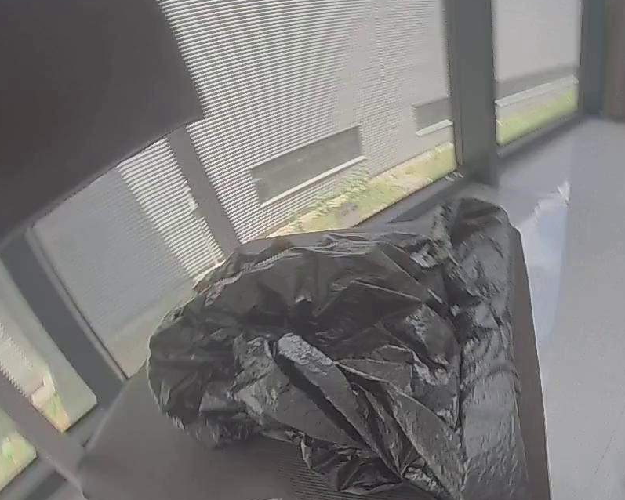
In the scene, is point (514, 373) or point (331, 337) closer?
point (514, 373)

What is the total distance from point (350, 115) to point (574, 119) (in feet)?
5.84

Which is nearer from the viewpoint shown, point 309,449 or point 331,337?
point 309,449

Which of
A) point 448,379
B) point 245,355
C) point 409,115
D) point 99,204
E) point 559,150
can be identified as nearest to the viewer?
point 448,379

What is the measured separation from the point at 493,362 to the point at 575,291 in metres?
0.87

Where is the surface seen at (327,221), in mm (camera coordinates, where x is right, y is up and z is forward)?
(45, 89, 1302)

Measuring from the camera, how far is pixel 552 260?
103.6 centimetres

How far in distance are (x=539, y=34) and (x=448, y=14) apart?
83.3 cm

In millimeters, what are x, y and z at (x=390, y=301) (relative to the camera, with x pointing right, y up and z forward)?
(49, -32, 256)

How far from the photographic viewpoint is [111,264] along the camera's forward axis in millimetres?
941

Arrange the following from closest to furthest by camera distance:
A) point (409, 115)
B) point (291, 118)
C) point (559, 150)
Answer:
point (291, 118) < point (409, 115) < point (559, 150)

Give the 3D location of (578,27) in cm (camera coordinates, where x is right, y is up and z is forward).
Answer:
(155.0, 151.0, 205.9)

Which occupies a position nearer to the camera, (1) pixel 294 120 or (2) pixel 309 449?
(2) pixel 309 449

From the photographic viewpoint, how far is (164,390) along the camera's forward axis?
0.890ft

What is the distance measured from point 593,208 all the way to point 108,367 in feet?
5.04

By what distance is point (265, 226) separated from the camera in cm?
117.0

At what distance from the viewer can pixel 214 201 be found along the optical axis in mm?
581

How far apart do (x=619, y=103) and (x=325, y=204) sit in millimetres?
2225

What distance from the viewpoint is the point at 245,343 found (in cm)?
25.5

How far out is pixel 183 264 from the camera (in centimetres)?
105.0

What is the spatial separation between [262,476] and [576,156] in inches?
80.39

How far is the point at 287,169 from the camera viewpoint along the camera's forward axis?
3.858ft

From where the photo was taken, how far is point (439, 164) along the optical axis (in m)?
1.58
